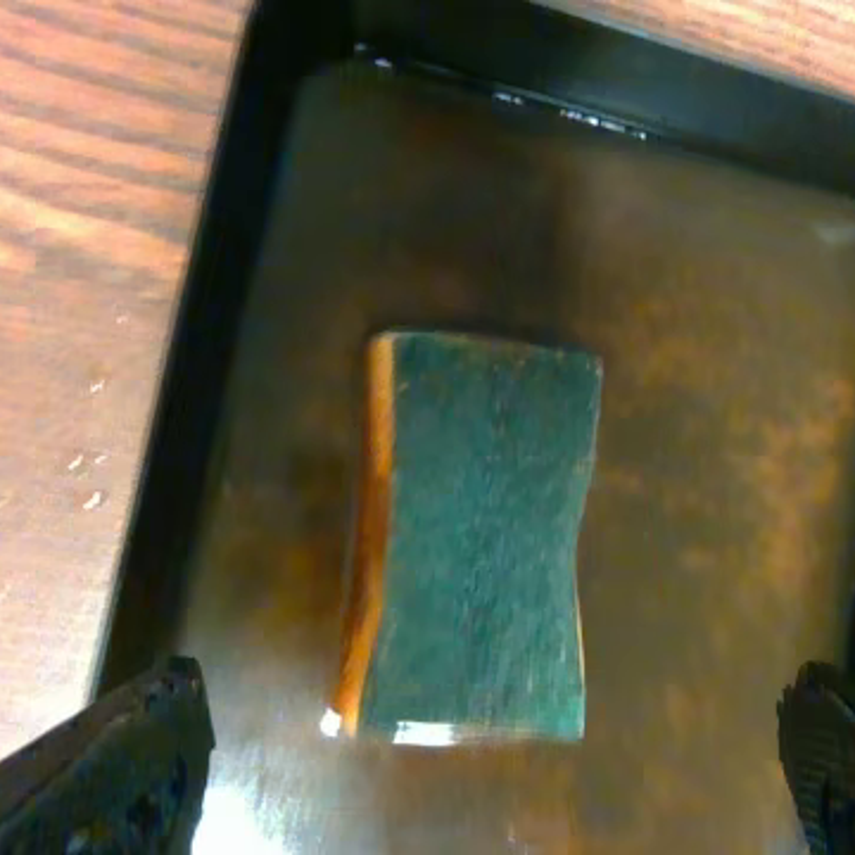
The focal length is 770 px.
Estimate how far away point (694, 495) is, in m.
0.21
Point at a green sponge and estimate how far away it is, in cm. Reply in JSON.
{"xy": [461, 637], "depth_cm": 16.5}
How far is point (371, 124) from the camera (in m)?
0.20
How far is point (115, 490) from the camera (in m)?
0.18
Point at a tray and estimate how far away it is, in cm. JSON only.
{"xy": [499, 169], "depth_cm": 20.3}
